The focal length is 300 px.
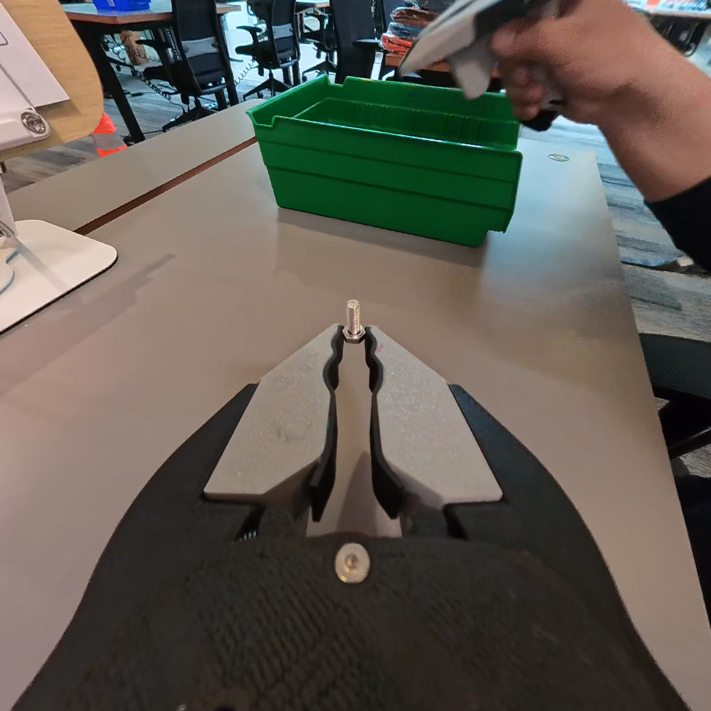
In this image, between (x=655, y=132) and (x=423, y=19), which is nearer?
(x=655, y=132)

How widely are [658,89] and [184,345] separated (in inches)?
17.54

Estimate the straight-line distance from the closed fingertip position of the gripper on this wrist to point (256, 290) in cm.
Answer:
17.9

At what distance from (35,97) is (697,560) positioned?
57.7 centimetres

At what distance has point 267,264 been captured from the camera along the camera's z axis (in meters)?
0.320

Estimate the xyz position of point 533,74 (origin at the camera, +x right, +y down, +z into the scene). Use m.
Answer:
(0.159, -0.249, 0.265)

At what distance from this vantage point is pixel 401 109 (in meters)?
0.429

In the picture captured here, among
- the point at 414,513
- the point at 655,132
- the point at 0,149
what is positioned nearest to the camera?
the point at 414,513

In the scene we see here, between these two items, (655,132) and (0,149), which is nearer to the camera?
(0,149)

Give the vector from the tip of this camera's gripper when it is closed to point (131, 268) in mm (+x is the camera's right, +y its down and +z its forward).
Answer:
(-232, -76, 157)

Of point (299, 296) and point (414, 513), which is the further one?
point (299, 296)

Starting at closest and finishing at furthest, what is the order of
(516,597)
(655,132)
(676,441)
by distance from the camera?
1. (516,597)
2. (655,132)
3. (676,441)

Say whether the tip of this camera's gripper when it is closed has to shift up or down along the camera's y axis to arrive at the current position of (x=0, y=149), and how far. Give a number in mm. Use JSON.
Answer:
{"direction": "up", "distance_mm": 124}

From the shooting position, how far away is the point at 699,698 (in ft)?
0.436

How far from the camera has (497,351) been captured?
10.00 inches

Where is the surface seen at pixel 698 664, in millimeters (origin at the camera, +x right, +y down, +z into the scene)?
(161, 145, 140)

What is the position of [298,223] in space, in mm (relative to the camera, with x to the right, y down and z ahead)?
(-71, -166, 375)

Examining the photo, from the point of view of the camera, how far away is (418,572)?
49 mm

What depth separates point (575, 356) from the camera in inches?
9.99

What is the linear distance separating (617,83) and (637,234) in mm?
2300

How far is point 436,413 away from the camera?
8.5 cm

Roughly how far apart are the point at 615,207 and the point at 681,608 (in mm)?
2801

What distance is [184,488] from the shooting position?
0.065 metres

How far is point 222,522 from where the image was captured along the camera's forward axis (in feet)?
0.194

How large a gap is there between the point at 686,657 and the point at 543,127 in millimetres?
408

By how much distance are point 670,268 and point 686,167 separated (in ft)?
6.588

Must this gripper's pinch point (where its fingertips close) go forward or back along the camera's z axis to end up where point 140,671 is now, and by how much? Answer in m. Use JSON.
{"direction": "back", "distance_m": 0.113}
